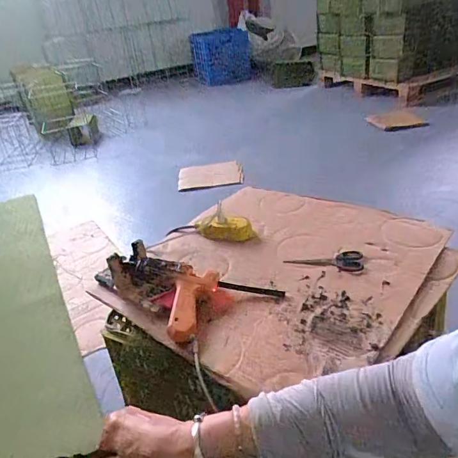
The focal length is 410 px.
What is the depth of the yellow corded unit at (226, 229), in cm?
93.6
